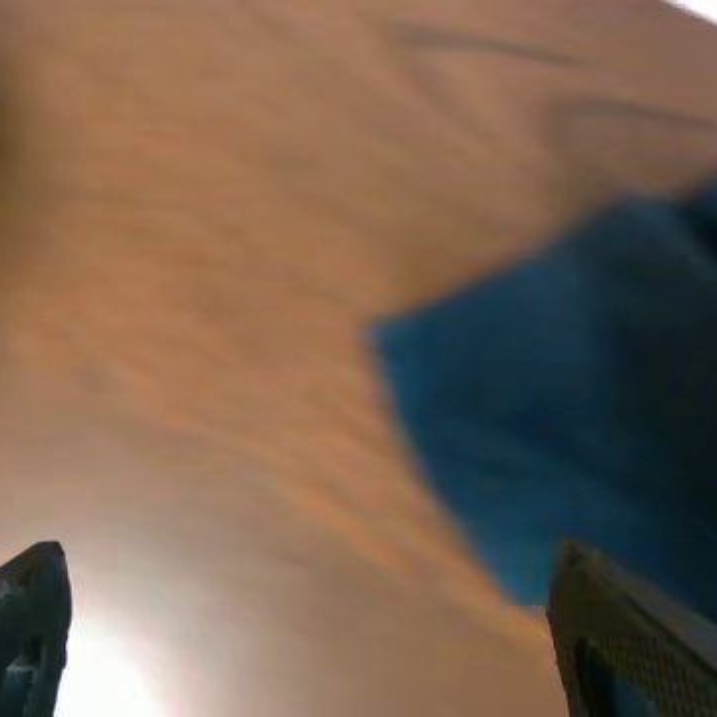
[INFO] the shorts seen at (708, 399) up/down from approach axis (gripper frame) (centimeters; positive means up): -7.4
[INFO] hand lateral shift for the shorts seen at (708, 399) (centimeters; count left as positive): -19.1
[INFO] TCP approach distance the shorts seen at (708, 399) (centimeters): 19.8
